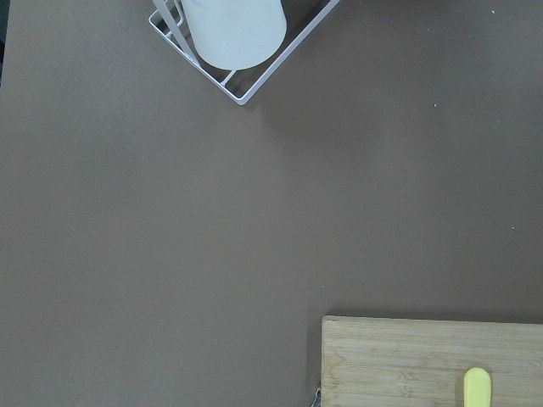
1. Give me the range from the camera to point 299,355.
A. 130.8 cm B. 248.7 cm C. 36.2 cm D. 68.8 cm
C
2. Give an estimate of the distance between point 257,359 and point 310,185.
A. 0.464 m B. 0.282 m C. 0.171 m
C
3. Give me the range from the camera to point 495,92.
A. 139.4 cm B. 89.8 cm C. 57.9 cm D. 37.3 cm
D
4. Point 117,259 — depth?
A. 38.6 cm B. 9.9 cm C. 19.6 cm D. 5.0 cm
A
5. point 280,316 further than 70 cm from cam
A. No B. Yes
A
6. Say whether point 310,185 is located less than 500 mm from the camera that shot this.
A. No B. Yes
B
